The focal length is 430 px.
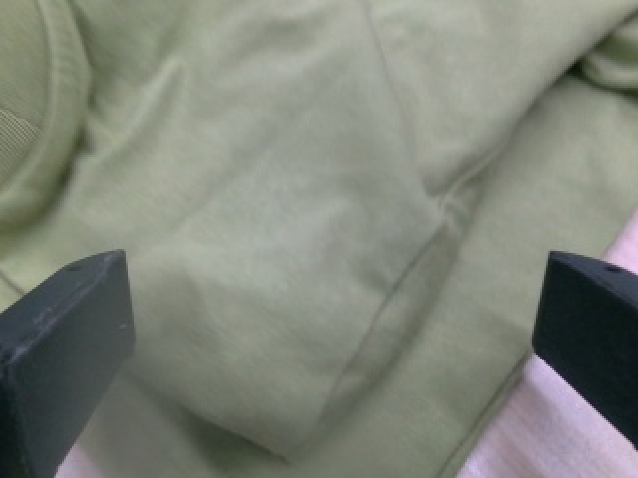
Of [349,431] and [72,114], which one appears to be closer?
[349,431]

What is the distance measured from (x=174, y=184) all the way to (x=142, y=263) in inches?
0.99

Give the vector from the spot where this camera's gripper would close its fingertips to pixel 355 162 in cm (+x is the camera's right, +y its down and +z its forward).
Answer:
(0.6, -2.4, -1.3)

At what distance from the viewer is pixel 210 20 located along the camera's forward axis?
142 mm

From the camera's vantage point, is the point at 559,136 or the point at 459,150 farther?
the point at 559,136

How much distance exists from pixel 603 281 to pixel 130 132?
0.119 m

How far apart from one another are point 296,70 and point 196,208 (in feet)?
0.163

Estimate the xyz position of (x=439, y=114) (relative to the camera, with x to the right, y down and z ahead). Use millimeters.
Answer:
(31, -33, 115)

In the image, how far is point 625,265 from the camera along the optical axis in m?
0.124

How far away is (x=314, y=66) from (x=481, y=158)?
51 mm

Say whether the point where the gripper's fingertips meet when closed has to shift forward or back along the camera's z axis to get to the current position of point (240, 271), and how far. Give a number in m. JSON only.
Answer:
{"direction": "back", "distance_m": 0.023}

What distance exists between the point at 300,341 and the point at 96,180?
7.4 cm

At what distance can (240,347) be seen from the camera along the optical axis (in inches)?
3.27

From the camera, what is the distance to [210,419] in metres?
0.082

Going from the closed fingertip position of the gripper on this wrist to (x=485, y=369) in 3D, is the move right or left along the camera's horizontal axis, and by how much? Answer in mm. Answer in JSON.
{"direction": "right", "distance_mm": 38}

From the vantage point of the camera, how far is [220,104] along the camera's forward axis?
0.124 meters

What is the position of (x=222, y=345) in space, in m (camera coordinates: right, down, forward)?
(-0.019, 0.021, 0.084)

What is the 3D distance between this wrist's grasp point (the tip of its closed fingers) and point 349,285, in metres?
0.025

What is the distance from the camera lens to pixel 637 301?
0.226 feet

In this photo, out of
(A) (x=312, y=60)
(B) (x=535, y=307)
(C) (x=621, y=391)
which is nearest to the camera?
(C) (x=621, y=391)

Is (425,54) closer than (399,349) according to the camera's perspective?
No

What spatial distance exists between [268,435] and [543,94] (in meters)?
0.138

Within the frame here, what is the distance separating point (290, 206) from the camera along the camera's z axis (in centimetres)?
9.8

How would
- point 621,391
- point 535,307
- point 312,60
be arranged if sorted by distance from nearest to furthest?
1. point 621,391
2. point 535,307
3. point 312,60

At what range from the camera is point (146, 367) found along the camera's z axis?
8.7cm

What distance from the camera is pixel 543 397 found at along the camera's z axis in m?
0.106

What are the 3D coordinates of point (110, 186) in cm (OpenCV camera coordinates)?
(-5.6, -1.4, 11.3)
